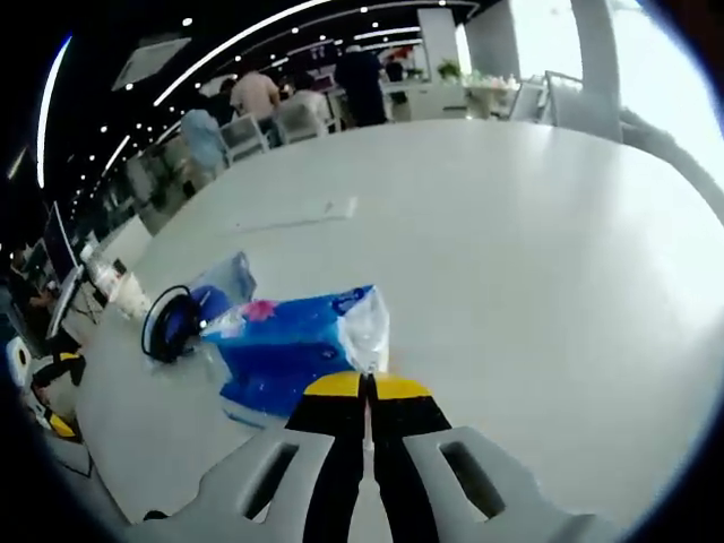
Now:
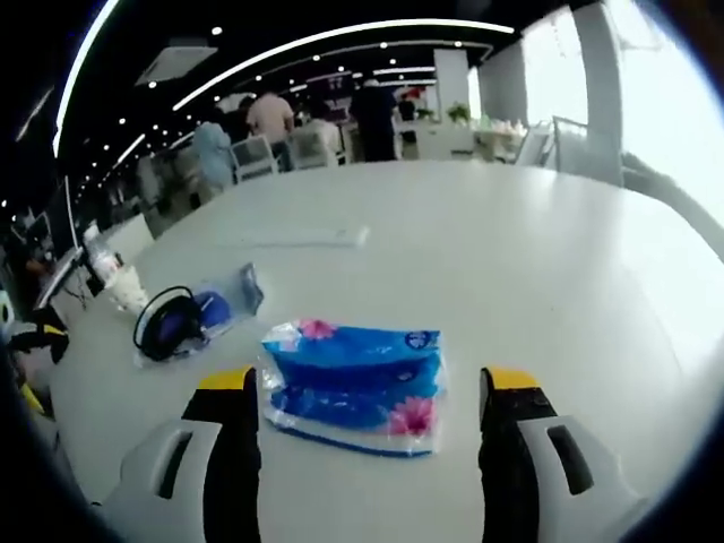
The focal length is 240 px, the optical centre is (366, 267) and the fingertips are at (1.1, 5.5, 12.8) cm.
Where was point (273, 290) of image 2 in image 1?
[265, 276]
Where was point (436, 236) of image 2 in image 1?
[425, 202]
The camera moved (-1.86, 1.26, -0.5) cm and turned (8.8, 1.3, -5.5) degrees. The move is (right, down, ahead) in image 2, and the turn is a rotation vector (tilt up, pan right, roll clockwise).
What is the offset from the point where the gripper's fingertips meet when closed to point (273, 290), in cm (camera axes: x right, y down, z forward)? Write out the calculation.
In image 1: (265, 276)
Lens distortion: small
With the camera's turn undone = (265, 276) rotated by (-8.8, -1.3, 5.5) degrees = (255, 303)
Shift in x = 255 - 273 = -18 px
Pixels from centre = 255 - 366 = -111 px
Depth = (focal length · move right - pixels from centre · move ahead) / shift = (240 · (-1.86) - (-111) · (-0.5)) / (-18) = (-446.4 - 55.5) / (-18) = -501.9 / (-18) = 27.9 cm
Right of the camera ≈ -11.5 cm
Down from the camera ≈ 2.9 cm
From the fingertips = (right, down, depth) - fingertips = (-11.5, 2.9, 27.9) - (1.1, 5.5, 12.8) = (-12.6, -2.6, 15.1) cm
Between the fingers? no
